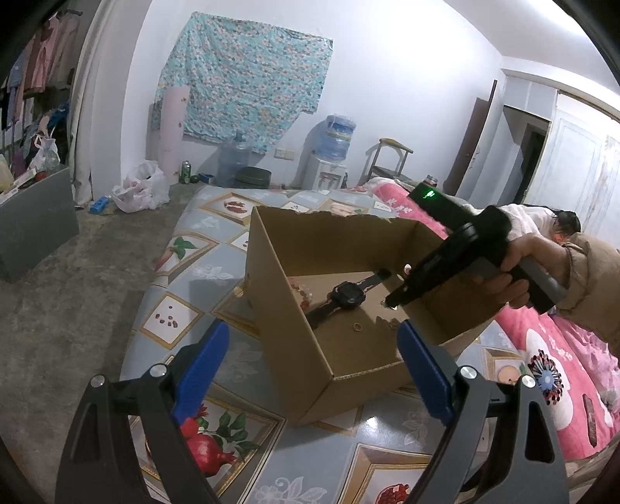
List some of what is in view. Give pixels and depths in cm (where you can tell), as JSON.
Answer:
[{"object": "grey cabinet", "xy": [35, 221]}, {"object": "open cardboard box", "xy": [306, 341], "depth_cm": 14.5}, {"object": "watch", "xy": [343, 295], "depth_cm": 33.3}, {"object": "pink floral blanket", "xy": [543, 349]}, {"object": "plastic bag", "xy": [142, 186], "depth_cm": 116.8}, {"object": "ring", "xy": [357, 328]}]

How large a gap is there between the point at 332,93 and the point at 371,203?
1537mm

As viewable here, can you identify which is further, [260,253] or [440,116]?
[440,116]

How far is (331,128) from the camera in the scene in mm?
1690

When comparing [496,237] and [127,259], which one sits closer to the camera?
[496,237]

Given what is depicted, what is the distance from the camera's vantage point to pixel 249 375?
8.60 inches

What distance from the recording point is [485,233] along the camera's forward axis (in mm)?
179

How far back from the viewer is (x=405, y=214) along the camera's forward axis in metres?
0.730

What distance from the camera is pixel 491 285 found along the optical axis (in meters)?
0.192

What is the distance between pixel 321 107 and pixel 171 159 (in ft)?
4.218

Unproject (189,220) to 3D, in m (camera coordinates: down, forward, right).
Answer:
(-0.079, 0.417, -0.235)

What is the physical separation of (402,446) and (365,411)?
0.061m

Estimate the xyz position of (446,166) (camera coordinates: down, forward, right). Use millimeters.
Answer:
(-1099, 2288, 1585)

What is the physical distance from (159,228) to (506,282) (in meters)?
1.420

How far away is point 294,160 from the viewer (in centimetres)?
196.4

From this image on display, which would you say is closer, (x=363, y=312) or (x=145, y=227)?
(x=363, y=312)

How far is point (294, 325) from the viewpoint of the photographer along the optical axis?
0.537 ft

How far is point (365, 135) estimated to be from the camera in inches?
76.17
